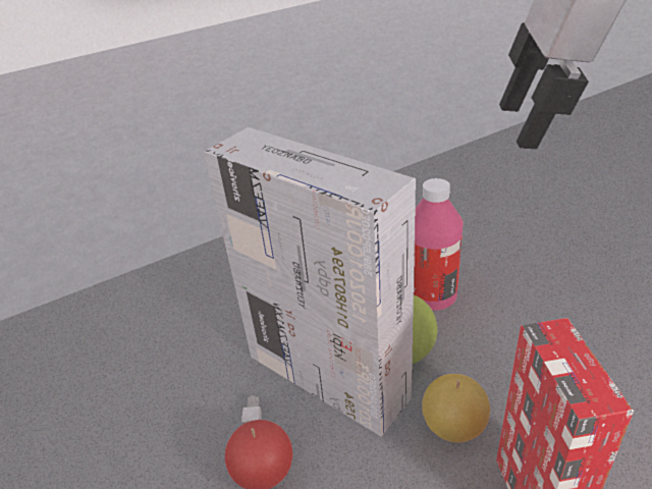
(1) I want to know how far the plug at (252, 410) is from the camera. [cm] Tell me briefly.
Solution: Around 59.6 centimeters.
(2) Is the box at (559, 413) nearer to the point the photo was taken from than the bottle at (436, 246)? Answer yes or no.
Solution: Yes
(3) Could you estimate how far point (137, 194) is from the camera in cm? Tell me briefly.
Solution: The camera is 259.1 centimeters from point (137, 194).
